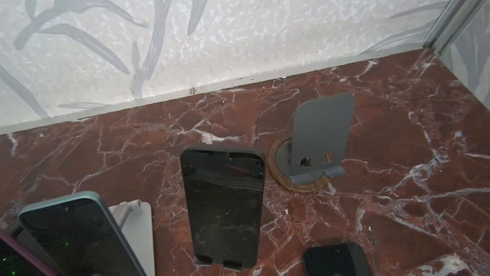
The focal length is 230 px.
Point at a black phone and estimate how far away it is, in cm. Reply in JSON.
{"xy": [224, 173], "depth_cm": 18.9}
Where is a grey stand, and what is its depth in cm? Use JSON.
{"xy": [133, 213], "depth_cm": 32.6}
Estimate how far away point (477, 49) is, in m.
0.398
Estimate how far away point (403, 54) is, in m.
0.421
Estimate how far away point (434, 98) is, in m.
0.368
